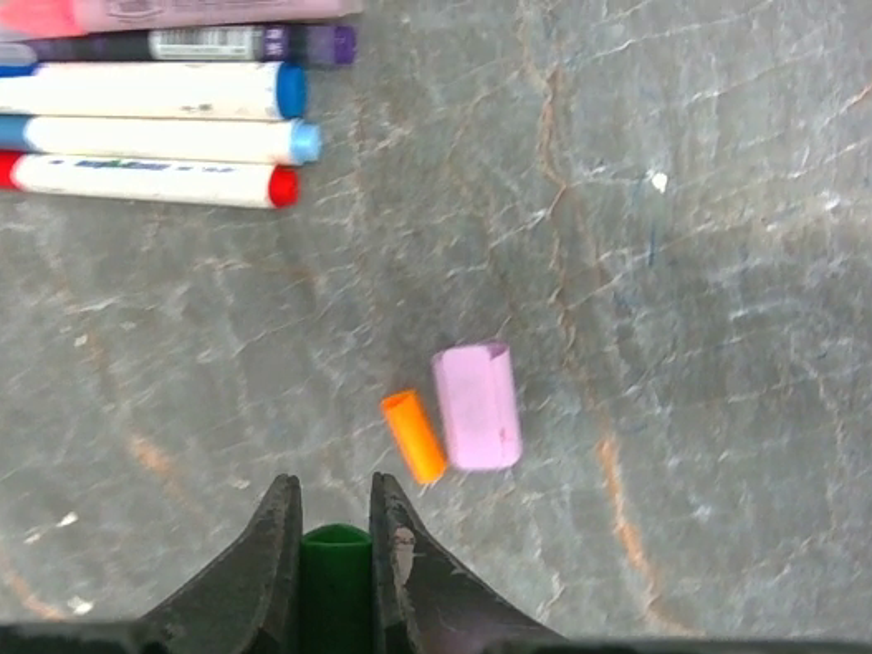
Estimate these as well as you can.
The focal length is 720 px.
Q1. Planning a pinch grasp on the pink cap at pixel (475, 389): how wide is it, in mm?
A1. 23

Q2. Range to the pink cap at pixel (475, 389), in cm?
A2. 21.7

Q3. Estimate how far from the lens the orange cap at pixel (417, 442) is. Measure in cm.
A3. 23.9

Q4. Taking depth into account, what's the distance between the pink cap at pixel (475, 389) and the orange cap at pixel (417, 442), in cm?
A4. 3.2

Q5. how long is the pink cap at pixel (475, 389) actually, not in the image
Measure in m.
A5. 0.040

